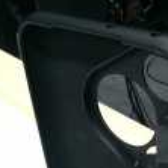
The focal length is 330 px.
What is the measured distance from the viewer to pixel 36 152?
0.346 metres

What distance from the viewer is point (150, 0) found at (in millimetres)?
1939

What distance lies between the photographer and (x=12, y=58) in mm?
541

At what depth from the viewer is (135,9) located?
1.921 metres

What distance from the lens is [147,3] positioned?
6.386 ft

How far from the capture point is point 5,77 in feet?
1.623

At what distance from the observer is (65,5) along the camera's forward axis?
1641mm

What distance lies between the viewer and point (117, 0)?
1.723m

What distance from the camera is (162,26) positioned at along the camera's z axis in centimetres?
199.5
